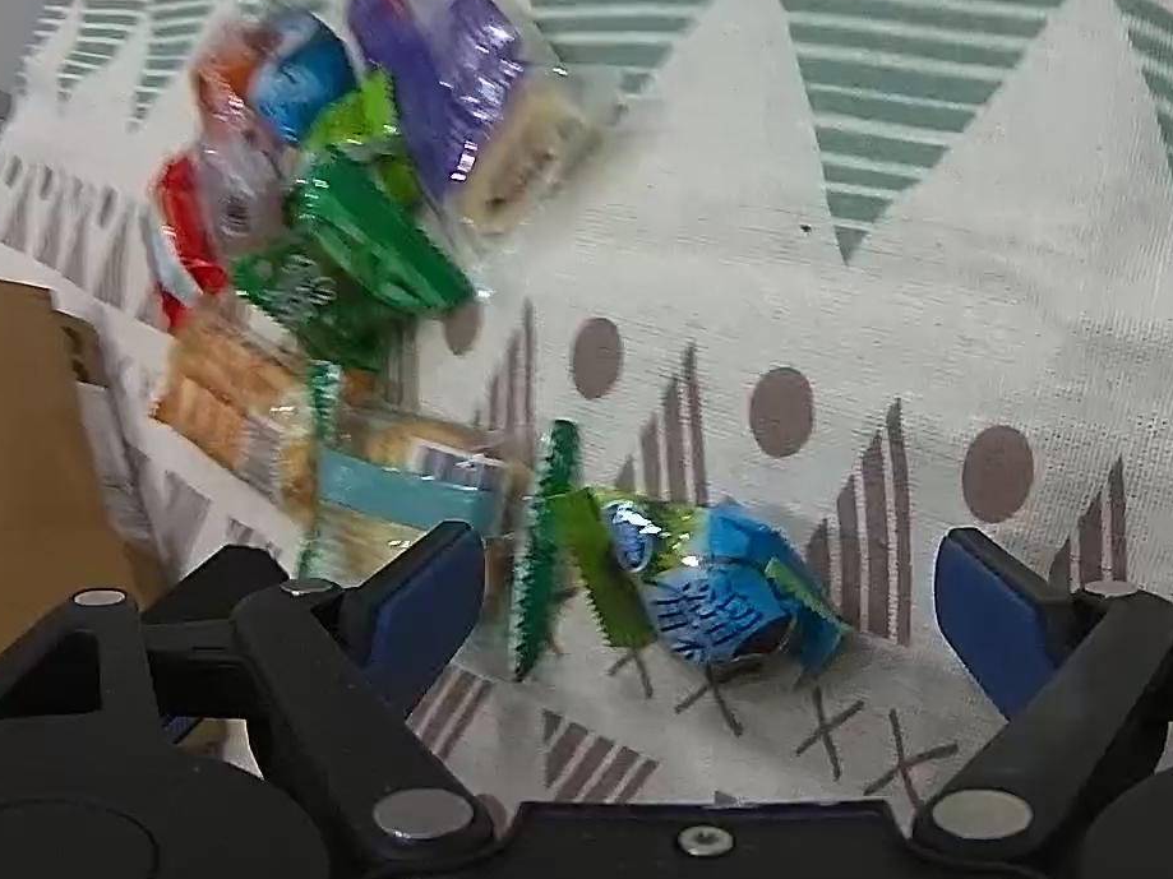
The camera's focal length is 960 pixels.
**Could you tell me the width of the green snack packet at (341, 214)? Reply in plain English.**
I'd say 2.0 centimetres.

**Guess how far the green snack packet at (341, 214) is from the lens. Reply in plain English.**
I'd estimate 21.3 centimetres.

